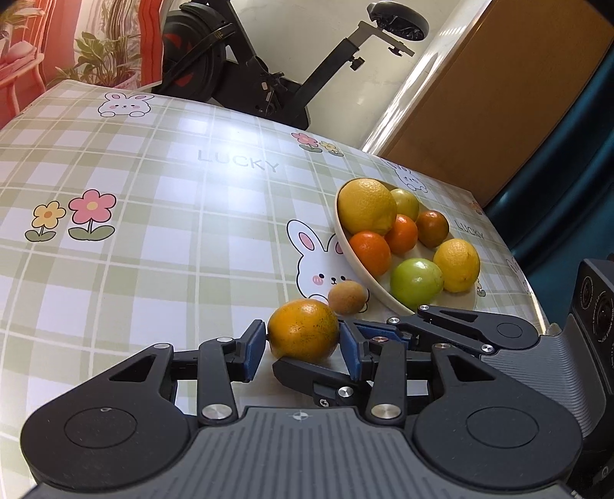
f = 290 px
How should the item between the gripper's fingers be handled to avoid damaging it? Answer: Gently, without squeezing hard
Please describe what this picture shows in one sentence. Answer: A black gripper is positioned around a round orange fruit on a checked tablecloth decorated with rabbits and flowers, with a bowl of assorted fruit nearby.
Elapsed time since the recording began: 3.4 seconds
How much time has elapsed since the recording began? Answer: 3.4 seconds
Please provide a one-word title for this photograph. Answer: Fruit
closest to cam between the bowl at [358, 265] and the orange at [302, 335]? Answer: The orange.
